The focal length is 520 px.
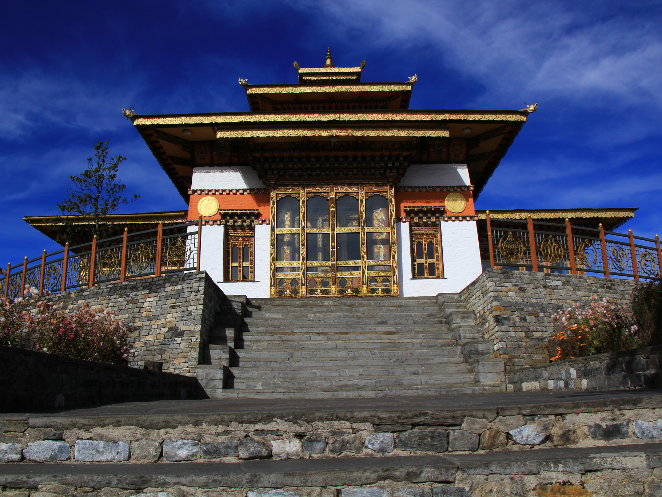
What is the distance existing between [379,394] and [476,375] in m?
1.97

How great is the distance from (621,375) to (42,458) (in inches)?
245

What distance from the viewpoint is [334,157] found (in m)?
15.4

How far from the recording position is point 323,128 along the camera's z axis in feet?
48.8

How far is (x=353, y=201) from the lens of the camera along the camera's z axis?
15.4 meters

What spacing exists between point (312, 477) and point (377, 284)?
11.3 m

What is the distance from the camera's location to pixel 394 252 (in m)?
14.8

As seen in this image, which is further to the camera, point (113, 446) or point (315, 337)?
point (315, 337)

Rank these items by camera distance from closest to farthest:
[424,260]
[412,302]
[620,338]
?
1. [620,338]
2. [412,302]
3. [424,260]

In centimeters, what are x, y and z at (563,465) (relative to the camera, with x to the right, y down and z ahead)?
(153, 143, 346)

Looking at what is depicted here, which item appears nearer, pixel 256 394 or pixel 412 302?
pixel 256 394

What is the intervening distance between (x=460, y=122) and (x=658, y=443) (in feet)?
42.1

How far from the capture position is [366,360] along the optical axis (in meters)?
9.70

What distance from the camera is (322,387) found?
28.5 ft

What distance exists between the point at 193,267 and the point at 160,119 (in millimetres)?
5064

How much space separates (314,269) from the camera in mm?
14673

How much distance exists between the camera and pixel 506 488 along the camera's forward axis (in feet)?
11.2

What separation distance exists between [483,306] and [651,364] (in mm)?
5449

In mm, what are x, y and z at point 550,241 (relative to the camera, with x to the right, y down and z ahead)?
(5673, -181, 13587)

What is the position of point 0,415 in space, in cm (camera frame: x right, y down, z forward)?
(-251, 127, 392)

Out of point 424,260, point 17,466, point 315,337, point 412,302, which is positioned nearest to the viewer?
point 17,466

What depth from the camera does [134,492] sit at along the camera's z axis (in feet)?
10.8

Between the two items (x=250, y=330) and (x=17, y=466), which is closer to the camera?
(x=17, y=466)
